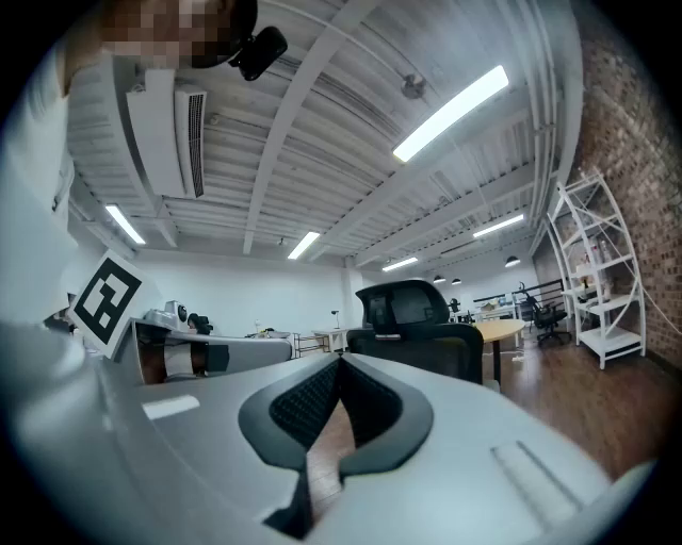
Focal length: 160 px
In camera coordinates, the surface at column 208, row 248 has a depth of 3077 mm.
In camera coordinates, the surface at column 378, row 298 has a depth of 502 mm.
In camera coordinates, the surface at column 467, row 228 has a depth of 3874 mm.
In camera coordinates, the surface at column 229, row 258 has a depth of 3320 mm.
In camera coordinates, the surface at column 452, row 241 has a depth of 4436 mm.
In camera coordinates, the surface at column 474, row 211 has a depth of 2518 mm.
